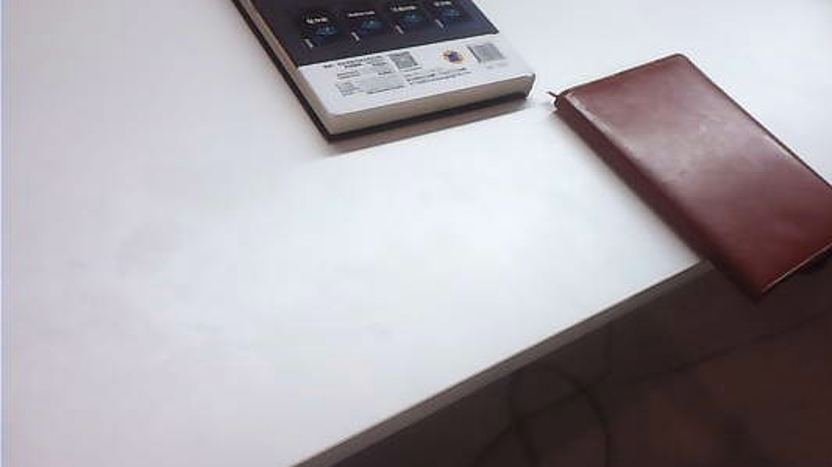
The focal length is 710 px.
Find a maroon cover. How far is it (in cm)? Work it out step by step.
Pixel: (743, 200)
Endpoints: (604, 78), (811, 259)
Size in pixels = √((811 − 604)² + (259 − 78)²) = 275 px
True size ≈ 21.5 cm
Depth = focal length × true size ÷ size in pixels = 710 × 21.5 ÷ 275 = 55.5 cm
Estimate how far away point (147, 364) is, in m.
0.355
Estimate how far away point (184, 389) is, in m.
0.351
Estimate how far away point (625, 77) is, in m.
0.591
